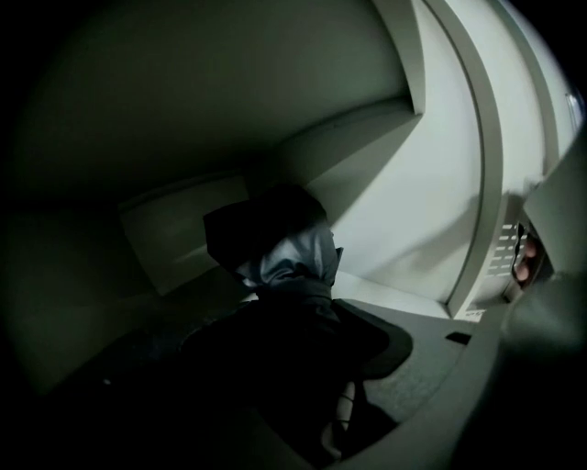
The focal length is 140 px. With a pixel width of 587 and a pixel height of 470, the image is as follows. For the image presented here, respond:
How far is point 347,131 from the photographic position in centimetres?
12.1

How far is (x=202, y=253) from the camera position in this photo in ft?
0.934

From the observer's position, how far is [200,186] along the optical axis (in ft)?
0.849

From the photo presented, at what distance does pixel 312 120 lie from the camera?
12.2cm

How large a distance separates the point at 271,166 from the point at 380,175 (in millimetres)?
182

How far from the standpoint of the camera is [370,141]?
0.110 m

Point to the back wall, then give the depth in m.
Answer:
[174, 233], 0.238 m

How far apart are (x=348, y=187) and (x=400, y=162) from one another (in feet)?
0.203

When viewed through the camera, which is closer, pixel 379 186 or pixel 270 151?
pixel 379 186

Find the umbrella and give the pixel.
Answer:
[292,261]

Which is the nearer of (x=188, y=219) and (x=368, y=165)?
(x=368, y=165)

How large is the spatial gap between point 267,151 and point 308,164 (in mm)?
94

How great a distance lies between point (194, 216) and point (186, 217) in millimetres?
18

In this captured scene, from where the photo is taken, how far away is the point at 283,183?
0.740 ft

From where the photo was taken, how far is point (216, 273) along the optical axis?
0.936ft

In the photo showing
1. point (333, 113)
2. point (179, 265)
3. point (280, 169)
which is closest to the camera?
point (333, 113)

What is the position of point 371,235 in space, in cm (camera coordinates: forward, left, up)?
(15.6, -9.3, -0.2)

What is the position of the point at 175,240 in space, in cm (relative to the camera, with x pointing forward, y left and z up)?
(24.1, 25.2, -1.5)

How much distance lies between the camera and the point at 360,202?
14.6 centimetres
